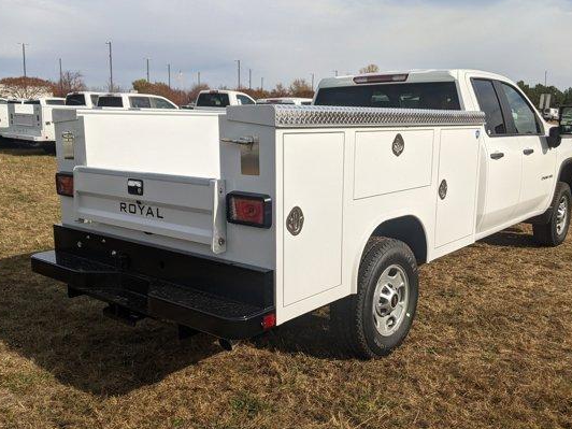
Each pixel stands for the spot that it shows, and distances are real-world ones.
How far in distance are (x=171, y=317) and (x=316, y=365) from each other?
1201mm

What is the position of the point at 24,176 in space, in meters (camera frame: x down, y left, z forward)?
(-0.74, 5.16, 11.58)

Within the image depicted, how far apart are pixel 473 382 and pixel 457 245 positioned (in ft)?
4.29

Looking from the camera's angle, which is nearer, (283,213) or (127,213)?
(283,213)

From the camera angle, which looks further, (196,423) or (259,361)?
(259,361)

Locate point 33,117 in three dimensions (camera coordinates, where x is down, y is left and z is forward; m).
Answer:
(-2.45, 6.37, 14.88)

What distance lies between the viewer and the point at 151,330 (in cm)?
449

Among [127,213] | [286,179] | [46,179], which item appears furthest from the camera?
[46,179]

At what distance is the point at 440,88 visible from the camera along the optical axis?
506 cm

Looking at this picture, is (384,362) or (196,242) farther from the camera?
(384,362)

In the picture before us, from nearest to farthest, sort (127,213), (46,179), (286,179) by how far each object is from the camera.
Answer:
(286,179) → (127,213) → (46,179)

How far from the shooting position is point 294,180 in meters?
2.98

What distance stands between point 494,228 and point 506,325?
117 cm

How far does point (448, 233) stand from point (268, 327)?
6.92 ft

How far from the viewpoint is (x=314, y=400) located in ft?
11.3

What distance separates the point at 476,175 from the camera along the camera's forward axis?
15.7ft

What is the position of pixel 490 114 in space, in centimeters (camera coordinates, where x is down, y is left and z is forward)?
(-91, -187, 530)

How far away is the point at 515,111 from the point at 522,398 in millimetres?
3323

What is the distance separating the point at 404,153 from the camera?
12.5 feet

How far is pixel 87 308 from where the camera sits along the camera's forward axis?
16.2 feet

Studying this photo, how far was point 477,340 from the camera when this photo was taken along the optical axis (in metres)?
4.34

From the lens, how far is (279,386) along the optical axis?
3627 millimetres

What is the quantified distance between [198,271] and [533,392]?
2.17 metres
